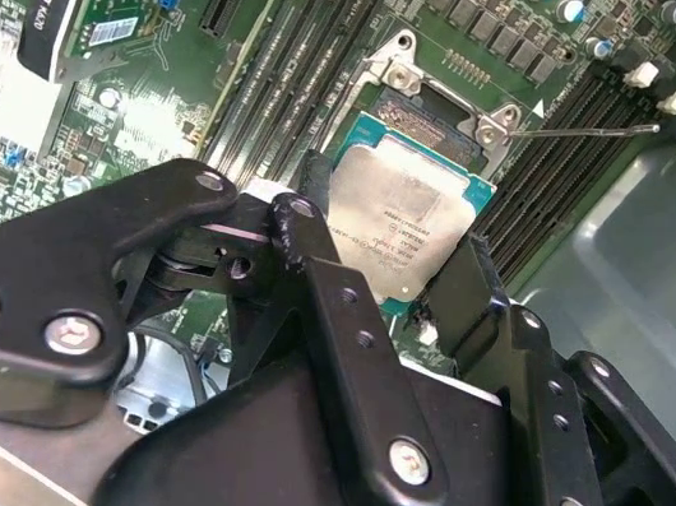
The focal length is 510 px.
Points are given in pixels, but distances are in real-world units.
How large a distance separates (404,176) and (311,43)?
9.5 cm

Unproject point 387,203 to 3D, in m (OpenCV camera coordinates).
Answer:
(0.014, -0.014, 0.141)

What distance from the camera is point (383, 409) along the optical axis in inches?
2.67

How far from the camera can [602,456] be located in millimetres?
103

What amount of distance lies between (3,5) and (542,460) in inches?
9.42

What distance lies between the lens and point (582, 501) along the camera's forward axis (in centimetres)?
7.1

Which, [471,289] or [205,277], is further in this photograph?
[471,289]

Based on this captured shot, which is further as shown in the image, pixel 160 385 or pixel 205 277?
pixel 160 385

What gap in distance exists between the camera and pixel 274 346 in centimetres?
9.5

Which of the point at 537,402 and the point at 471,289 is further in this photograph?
the point at 471,289

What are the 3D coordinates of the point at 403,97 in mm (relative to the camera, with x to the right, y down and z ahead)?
(28, -66, 211)

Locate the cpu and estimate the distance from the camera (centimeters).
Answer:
(408,212), 14.2 centimeters

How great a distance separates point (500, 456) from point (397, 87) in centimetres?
16.2

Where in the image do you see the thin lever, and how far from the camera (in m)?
[575, 133], 0.218 m

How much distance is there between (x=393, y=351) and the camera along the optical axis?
0.08 metres

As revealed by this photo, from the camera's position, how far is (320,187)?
134 mm

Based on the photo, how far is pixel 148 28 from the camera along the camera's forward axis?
193 mm

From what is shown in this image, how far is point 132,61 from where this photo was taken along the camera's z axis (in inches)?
8.18

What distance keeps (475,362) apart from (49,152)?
0.20 metres
